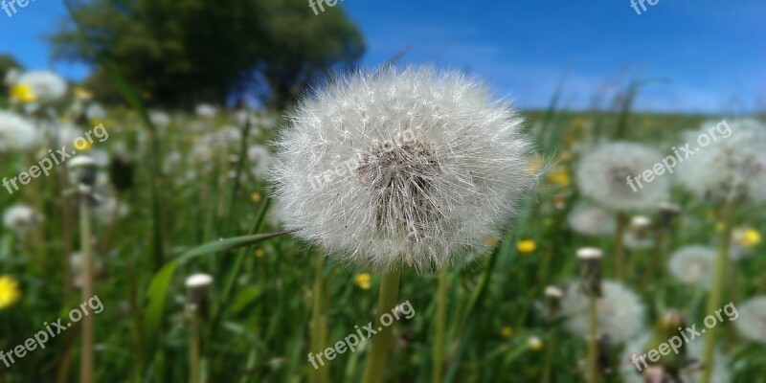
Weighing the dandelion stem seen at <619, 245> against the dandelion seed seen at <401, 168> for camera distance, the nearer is the dandelion seed.
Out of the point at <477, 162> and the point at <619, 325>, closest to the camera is the point at <477, 162>.
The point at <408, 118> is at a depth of 17 cm.
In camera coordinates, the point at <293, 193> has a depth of 17 cm.
